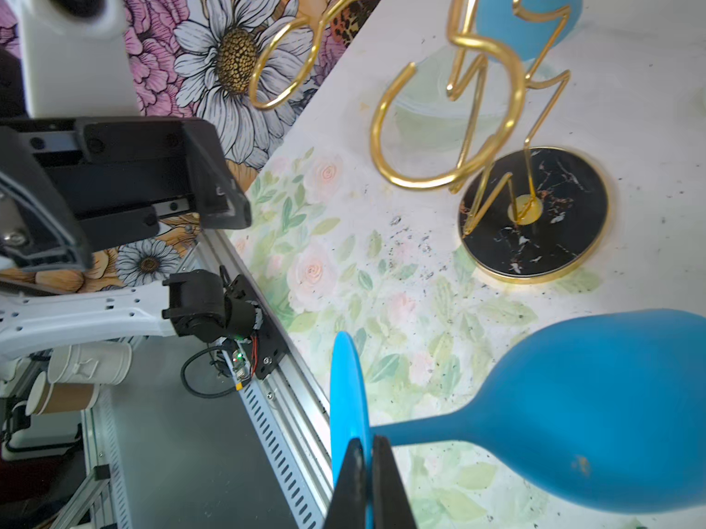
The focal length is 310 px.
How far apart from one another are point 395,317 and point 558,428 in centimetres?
31.0

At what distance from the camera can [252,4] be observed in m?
0.588

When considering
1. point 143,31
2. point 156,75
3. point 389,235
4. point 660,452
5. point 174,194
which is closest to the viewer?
point 660,452

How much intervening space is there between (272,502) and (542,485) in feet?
1.433

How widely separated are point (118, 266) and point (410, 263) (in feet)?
2.098

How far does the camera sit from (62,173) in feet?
0.606

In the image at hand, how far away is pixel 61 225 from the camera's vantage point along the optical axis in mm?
131

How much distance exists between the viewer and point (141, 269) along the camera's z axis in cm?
72.4

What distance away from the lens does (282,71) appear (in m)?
0.674

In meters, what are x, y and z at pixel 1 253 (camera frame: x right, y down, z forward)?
(-0.180, -0.005, 0.169)

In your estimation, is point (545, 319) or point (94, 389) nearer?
point (545, 319)

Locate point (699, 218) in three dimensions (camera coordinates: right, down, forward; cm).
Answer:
(32.8, -4.1, 27.9)

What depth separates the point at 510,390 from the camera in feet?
0.396

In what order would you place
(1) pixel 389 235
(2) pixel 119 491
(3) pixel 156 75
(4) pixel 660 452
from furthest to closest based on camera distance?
(2) pixel 119 491
(3) pixel 156 75
(1) pixel 389 235
(4) pixel 660 452

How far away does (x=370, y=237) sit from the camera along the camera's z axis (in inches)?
18.99

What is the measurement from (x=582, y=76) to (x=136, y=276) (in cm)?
88.0

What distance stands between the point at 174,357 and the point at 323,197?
0.439 m

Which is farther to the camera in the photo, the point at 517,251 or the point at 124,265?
the point at 124,265

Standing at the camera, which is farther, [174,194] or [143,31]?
[143,31]

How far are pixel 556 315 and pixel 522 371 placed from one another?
240 mm

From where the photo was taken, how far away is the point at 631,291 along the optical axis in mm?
288

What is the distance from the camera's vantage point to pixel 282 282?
0.556 metres

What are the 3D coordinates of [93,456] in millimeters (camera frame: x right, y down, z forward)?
(-576, 399, 704)
